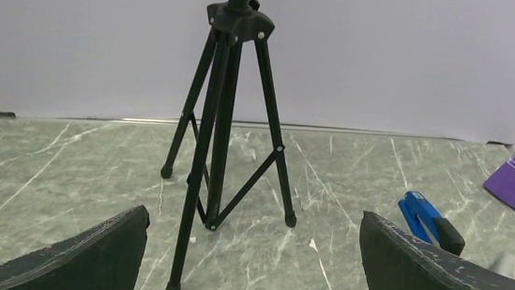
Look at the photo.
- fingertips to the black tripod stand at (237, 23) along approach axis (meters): 0.23
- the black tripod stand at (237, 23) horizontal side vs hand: left
